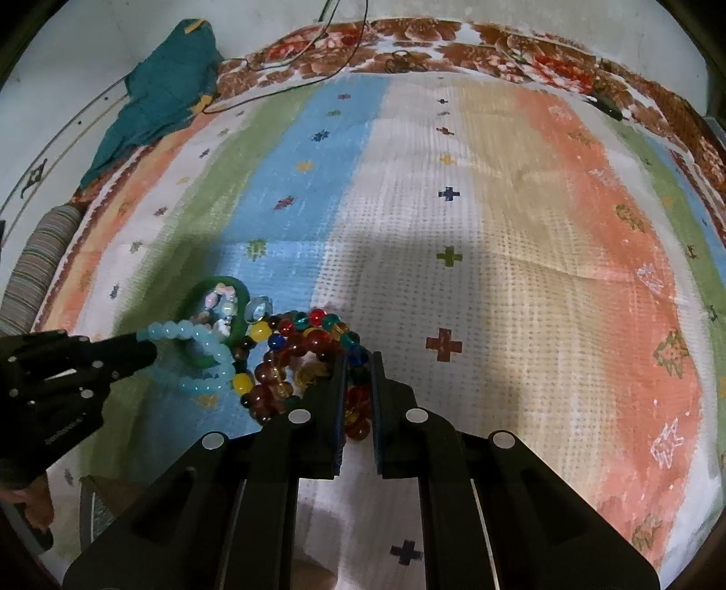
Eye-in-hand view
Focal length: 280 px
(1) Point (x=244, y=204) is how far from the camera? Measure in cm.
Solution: about 24.2 cm
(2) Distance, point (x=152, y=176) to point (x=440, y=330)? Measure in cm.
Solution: about 49.2 cm
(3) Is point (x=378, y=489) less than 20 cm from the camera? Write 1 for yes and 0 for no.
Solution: 1
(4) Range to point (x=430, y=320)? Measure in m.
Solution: about 0.154 m
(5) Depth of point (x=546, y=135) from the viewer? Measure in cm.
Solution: about 23.7 cm
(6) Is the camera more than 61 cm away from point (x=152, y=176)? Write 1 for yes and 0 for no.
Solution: 0
